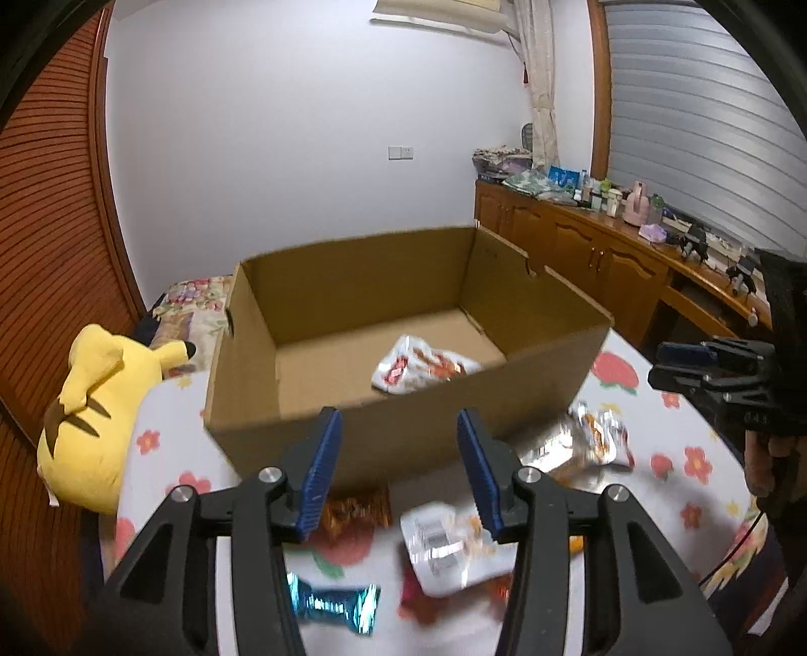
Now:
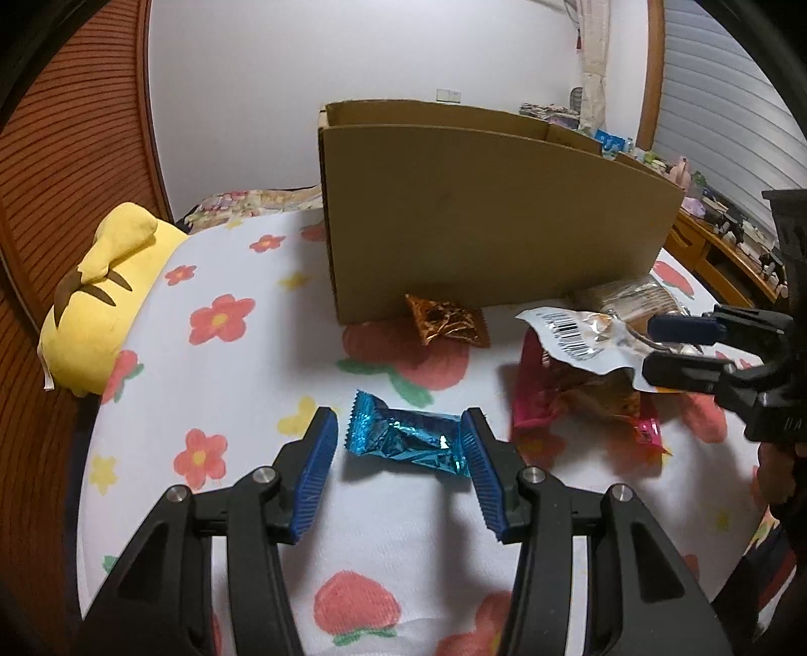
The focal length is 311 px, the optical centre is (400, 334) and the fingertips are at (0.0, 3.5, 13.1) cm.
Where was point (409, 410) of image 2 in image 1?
[325, 588]
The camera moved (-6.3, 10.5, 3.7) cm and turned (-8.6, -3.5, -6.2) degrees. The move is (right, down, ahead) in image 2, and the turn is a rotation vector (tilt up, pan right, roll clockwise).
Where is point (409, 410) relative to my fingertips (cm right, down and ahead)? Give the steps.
Match in image 1: (325, 588)
Lens distortion: too large to triangulate
Depth ≈ 13.9 cm
Right of the camera = (x − centre x) × depth ÷ focal length = (409 − 400) × 13.9 ÷ 311 = 0.4 cm
Down from the camera = (y − centre y) × depth ÷ focal length = (410 − 334) × 13.9 ÷ 311 = 3.4 cm
Offset = (right, down, depth) − fingertips = (0.4, 3.4, 13.9) − (0.0, 3.5, 13.1) = (0.4, -0.1, 0.8) cm
Is that point where the fingertips would close? maybe
